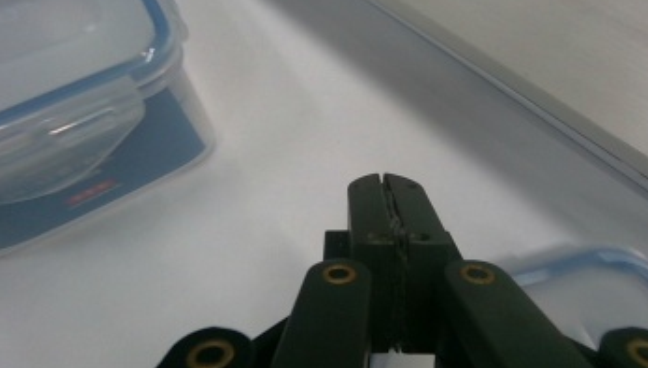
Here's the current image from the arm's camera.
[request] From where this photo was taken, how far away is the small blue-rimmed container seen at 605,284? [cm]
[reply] approximately 15.0 centimetres
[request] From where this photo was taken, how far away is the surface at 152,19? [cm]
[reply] approximately 14.7 centimetres
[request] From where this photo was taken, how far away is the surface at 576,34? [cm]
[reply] approximately 19.6 centimetres
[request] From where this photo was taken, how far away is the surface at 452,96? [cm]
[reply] approximately 20.2 centimetres
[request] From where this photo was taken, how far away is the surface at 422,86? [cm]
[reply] approximately 20.7 centimetres
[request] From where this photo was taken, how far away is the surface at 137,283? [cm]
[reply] approximately 17.3 centimetres
